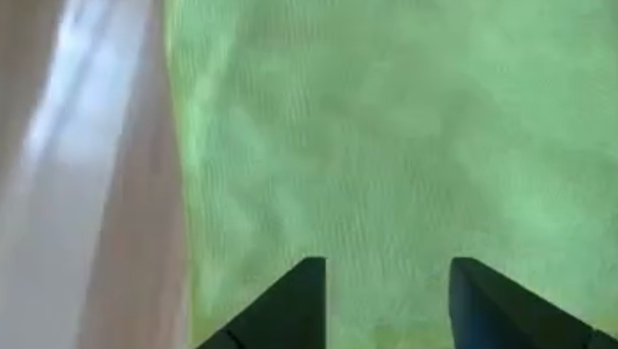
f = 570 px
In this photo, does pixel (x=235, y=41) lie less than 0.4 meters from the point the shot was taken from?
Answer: Yes.
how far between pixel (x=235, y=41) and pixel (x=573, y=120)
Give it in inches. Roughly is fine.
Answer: Estimated: 4 inches.
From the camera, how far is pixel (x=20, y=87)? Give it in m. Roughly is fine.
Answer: It's about 0.25 meters away.
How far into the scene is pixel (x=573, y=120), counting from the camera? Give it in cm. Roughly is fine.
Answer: 14 centimeters from the camera.
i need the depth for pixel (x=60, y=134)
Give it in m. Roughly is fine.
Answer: Roughly 0.24 meters.
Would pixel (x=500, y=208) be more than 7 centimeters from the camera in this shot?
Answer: Yes.
